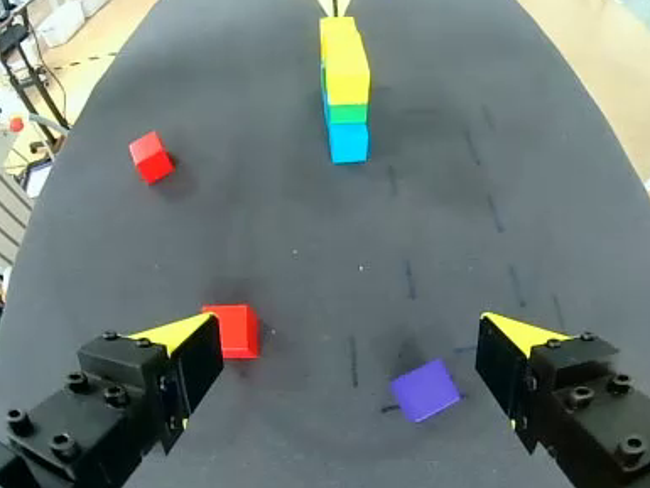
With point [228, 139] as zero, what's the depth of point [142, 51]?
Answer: 96 millimeters
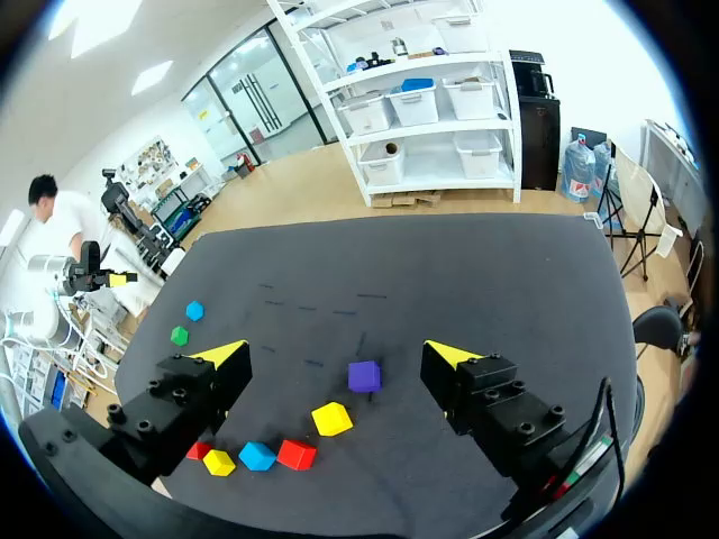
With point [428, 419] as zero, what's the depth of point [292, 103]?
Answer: 2751 millimeters
